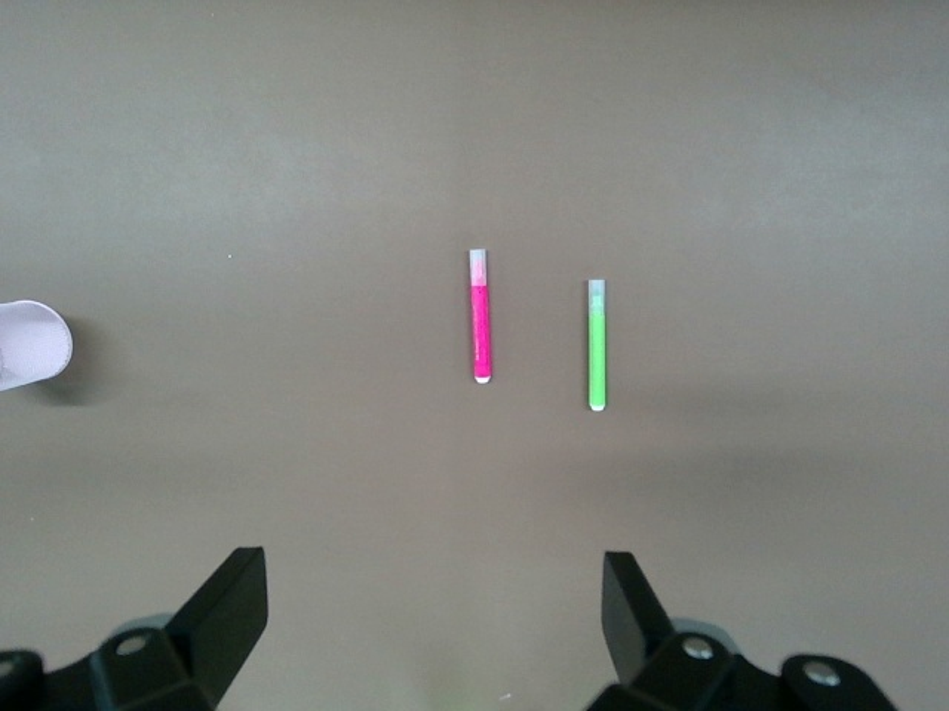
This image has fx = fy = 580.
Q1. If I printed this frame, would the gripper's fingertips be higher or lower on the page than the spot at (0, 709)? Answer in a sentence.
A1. The gripper's fingertips are higher in the frame.

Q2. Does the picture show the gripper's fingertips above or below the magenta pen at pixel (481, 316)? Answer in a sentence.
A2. In the picture, the gripper's fingertips are below the magenta pen at pixel (481, 316).

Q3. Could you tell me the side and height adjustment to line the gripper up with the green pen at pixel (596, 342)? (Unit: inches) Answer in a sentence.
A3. Lining up the fingers on the green pen at pixel (596, 342) means moving them 5.2 inches to the right and 1.1 inches up.

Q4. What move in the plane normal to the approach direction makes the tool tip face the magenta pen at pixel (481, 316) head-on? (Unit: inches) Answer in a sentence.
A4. Relative to where the gripper currently aims, the magenta pen at pixel (481, 316) lies 0.7 inches to the right and 2.1 inches up.

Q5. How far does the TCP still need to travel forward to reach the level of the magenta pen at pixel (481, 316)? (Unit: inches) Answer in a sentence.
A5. Along the tool axis, the magenta pen at pixel (481, 316) sits beyond the tool tip by 16.4 inches.

